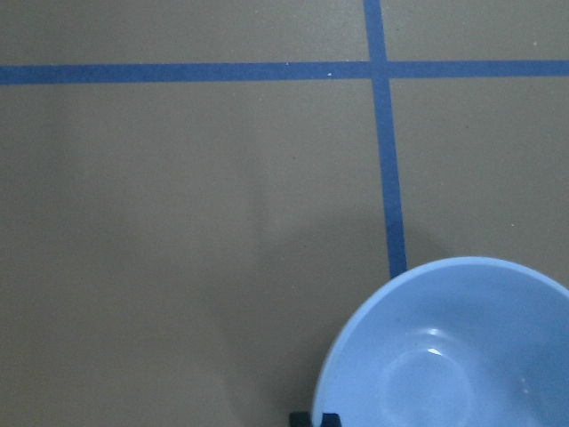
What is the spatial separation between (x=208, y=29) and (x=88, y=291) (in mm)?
145

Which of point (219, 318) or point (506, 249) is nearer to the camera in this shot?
point (219, 318)

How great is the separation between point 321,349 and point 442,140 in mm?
130

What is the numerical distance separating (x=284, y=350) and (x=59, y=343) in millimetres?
106

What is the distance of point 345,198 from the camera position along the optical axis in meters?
0.216

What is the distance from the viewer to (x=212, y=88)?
21.4cm

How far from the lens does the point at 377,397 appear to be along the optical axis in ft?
0.640

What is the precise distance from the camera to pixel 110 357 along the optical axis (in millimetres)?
194

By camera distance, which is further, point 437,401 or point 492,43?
point 492,43

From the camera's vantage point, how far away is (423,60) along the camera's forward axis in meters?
0.230

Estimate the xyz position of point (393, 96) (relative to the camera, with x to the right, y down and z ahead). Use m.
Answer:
(0.060, -0.065, 0.226)

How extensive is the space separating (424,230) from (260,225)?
0.286ft

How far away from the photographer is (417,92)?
0.228m

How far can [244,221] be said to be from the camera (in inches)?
8.22

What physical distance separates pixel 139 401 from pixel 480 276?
16.5 centimetres

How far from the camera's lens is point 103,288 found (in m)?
0.197

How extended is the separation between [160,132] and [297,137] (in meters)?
0.070

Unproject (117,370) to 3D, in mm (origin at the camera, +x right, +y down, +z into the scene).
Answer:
(-78, 73, 194)

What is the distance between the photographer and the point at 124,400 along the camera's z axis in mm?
193

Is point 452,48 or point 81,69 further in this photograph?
point 452,48

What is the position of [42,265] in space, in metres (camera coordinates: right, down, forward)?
(-0.114, 0.024, 0.195)
